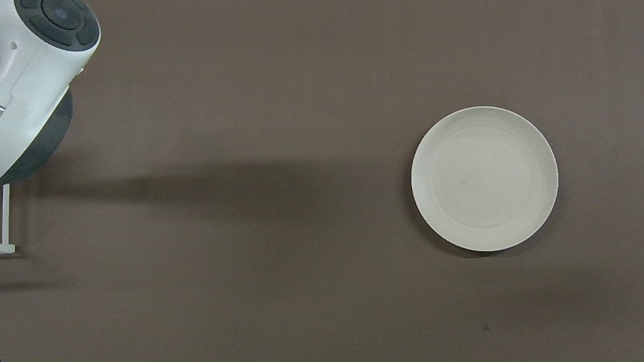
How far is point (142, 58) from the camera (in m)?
0.881
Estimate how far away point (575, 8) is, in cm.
88.8
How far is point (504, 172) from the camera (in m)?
0.852
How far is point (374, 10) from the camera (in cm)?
88.9
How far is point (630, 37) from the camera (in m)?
0.885
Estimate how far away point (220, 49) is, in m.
0.884
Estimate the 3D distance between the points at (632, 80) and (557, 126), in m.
0.145
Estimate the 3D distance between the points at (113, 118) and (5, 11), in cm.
46.3
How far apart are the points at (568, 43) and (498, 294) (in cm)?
42.2
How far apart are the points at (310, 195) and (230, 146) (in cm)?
15.5
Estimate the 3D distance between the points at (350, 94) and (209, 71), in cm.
23.3
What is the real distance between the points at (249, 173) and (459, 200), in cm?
33.6
